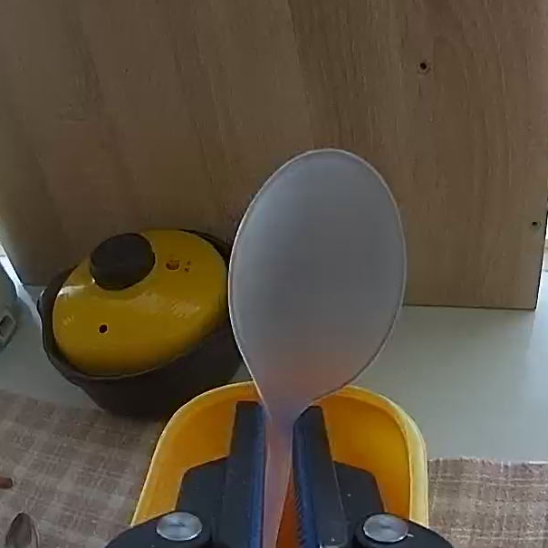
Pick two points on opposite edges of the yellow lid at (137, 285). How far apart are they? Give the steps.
Real size ≈ 10.0 cm
Edges: (129, 233), (150, 368)
Size in the image = √((150 − 129)² + (368 − 233)²) = 137 px
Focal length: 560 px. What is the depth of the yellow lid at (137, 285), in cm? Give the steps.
Distance from the camera = focal length × real size ÷ size in the image = 560 × 10.0 ÷ 137 = 40.9 cm
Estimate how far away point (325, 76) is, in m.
0.36
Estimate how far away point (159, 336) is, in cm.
37.6
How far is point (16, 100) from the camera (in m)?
0.45
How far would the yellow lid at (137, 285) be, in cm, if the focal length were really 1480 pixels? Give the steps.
Distance from the camera = focal length × real size ÷ size in the image = 1480 × 10.0 ÷ 137 = 108.0 cm
